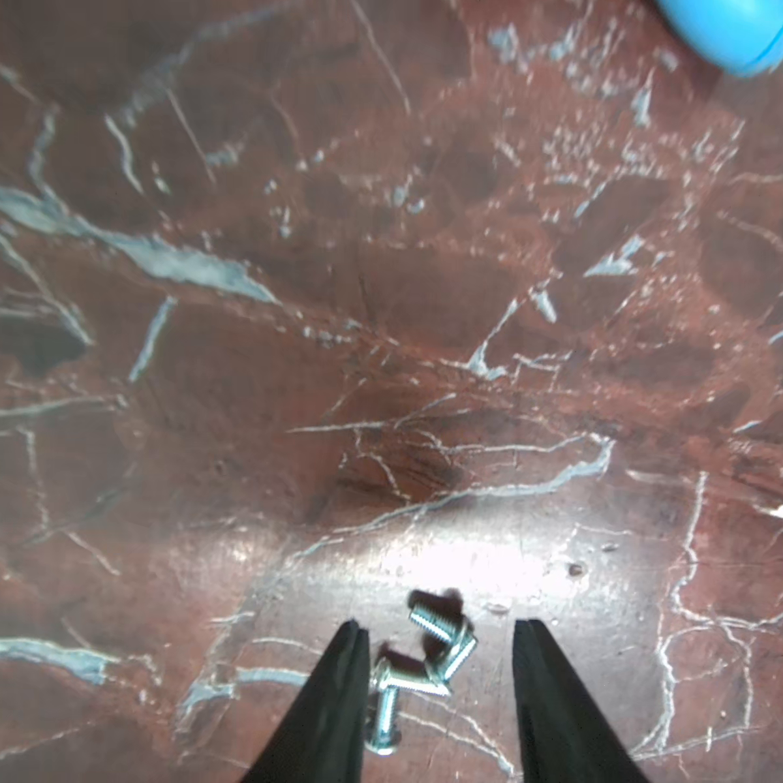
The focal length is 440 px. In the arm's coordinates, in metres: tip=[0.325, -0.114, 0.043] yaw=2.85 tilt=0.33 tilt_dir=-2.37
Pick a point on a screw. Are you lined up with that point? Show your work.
Screw: pixel (382, 740)
Going straight down, the gripper lands at: (424, 561)
Offset right in the image: about -0.013 m
Offset up in the image: about -0.048 m
Image right, in the arm's axes = (cos(yaw), sin(yaw)) = (cos(2.85), sin(2.85)) = (-0.958, 0.287)
Image up, in the arm's axes = (-sin(yaw), cos(yaw)) = (-0.287, -0.958)
Move = offset right * image right + offset up * image up = -0.013 * (-0.958, 0.287) + (-0.048) * (-0.287, -0.958) = (0.026, 0.042) m
Goal = tip + move = (0.325, -0.114) + (0.026, 0.042) = (0.351, -0.072) m
Length of the move = sqrt(0.026^2 + 0.042^2) = 0.049 m
Lined up (within 0.02 m)? 0.049 >= 0.02, so no
